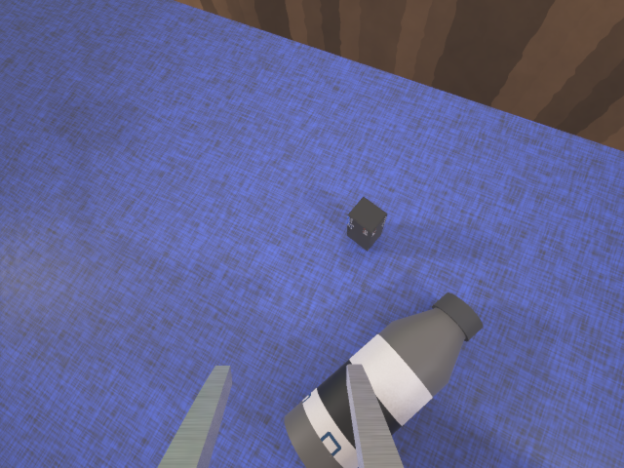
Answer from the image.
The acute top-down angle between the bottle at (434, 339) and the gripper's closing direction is 39°.
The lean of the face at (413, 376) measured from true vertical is 79°.
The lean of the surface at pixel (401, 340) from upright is 55°.
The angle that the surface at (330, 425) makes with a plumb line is 76°.
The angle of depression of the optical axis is 72°.
